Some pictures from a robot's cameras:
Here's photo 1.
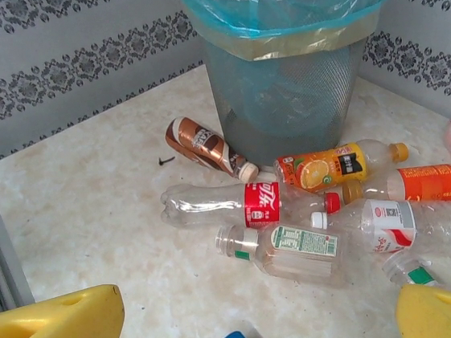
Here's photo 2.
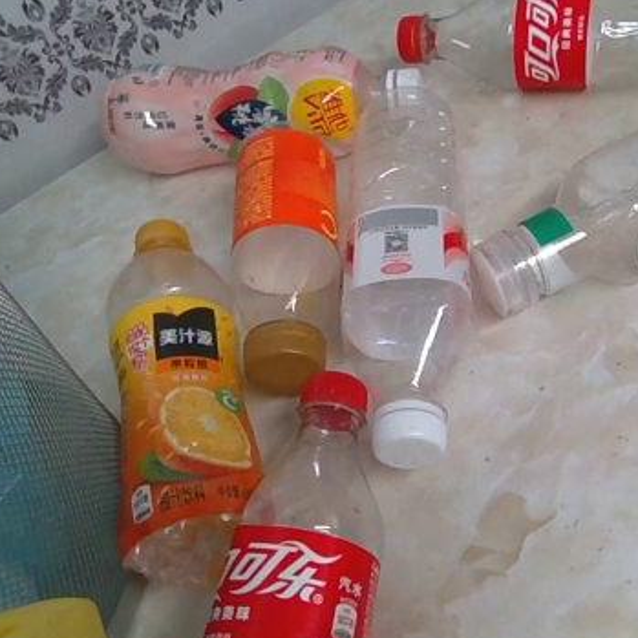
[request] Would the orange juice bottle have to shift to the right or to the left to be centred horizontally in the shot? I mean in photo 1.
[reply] left
